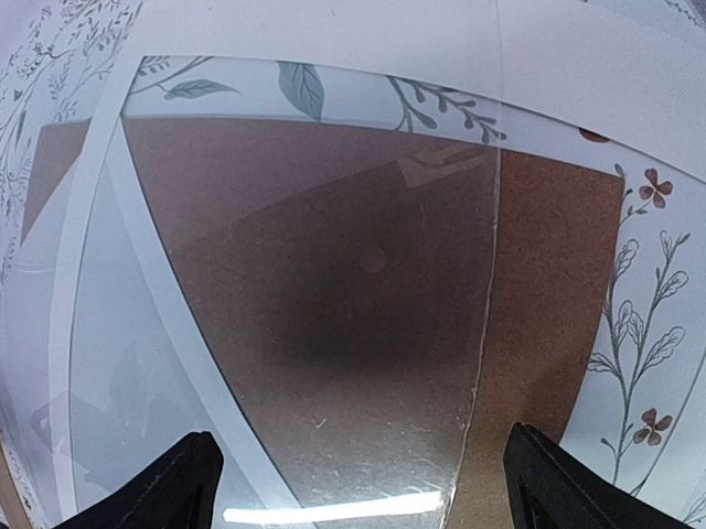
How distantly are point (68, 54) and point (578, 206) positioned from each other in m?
0.293

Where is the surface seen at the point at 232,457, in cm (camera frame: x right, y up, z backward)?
(-4.8, -7.7, -12.8)

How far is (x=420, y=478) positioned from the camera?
0.108 metres

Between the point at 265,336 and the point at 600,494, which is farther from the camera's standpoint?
the point at 265,336

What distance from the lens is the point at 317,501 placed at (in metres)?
0.118

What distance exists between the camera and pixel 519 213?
0.100 meters

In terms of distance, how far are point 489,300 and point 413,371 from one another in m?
0.031

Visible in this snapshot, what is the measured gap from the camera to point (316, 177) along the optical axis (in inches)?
4.65

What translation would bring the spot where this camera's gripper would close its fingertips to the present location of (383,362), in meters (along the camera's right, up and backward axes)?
(0.007, 0.022, -0.018)

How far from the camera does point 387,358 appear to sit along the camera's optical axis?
0.365 feet

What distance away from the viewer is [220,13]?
13.3 centimetres

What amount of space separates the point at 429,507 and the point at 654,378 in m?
0.085

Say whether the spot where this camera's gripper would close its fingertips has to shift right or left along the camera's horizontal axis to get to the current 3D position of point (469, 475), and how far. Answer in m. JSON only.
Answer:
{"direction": "right", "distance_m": 0.035}

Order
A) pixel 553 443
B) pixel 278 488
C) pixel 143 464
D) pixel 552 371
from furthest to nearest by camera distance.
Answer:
pixel 143 464 > pixel 278 488 > pixel 552 371 > pixel 553 443

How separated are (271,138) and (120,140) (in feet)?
0.286

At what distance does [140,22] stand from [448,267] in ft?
0.645

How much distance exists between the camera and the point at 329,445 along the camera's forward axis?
117 mm

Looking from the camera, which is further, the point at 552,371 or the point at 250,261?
the point at 250,261

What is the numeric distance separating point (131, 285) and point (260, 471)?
0.094m

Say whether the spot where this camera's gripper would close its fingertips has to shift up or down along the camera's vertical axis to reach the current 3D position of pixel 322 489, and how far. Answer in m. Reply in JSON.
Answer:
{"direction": "down", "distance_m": 0.029}

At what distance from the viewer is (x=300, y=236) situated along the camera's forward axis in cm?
12.0

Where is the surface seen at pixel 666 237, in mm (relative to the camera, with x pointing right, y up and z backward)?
(94, 8, -86)

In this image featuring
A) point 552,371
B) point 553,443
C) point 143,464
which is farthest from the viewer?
point 143,464

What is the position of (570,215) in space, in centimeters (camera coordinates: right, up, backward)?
(6.2, 1.4, -9.6)

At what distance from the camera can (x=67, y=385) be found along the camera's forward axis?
0.534 feet

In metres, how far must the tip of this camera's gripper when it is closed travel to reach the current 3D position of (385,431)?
0.020

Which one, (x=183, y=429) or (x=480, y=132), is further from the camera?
(x=183, y=429)
